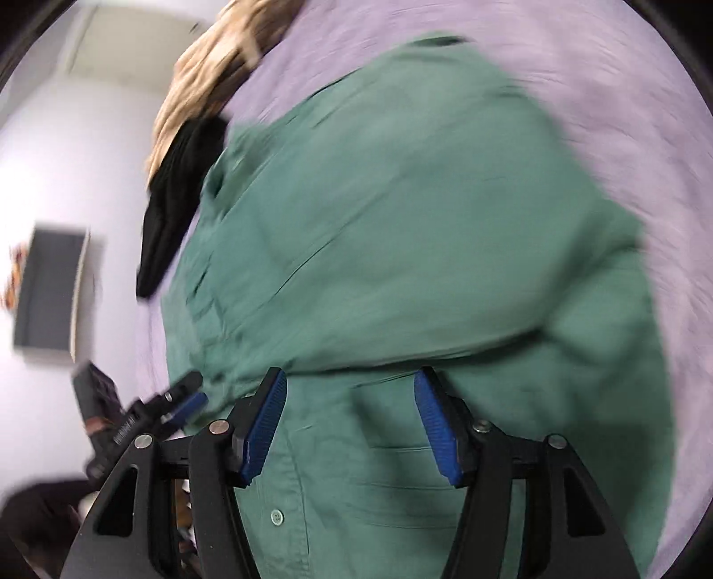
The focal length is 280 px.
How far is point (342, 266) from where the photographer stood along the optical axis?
0.154 meters

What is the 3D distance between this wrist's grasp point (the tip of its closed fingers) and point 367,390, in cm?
2.2

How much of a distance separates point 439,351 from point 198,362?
28.4 centimetres

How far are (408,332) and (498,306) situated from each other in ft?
0.145

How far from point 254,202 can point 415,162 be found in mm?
158

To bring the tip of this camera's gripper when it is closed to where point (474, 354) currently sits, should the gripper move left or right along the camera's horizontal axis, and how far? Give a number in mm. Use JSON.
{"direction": "right", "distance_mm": 54}

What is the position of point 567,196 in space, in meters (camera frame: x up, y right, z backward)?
(0.041, 0.084, -0.074)

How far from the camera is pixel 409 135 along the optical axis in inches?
5.02

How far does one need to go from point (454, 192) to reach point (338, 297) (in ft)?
0.276

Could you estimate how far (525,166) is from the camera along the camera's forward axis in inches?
3.36

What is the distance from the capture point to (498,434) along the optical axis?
0.069 m

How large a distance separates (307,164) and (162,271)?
46.9cm

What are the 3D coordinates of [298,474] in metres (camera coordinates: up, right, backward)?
(-0.125, -0.038, -0.171)

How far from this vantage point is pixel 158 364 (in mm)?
464

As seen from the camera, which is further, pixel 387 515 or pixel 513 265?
pixel 387 515

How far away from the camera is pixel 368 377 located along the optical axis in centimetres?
14.7

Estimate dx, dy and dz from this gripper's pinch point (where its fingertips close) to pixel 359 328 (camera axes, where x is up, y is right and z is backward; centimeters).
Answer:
(2.4, 0.4, -1.6)

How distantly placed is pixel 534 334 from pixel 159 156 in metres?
0.854

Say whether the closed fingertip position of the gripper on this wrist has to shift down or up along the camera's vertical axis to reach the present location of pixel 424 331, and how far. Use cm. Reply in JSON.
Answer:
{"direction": "up", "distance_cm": 2.4}

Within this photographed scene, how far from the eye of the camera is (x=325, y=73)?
0.679 ft

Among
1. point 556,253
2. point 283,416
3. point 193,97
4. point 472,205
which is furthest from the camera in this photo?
point 193,97

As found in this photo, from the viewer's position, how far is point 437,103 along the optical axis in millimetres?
116

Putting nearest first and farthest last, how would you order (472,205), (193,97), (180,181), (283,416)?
(472,205), (283,416), (180,181), (193,97)

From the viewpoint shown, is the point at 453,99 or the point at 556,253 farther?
the point at 453,99

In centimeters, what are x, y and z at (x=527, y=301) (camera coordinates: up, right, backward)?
(0.1, 7.0, -9.2)

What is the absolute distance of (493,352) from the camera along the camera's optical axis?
0.106 meters

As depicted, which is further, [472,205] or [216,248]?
[216,248]
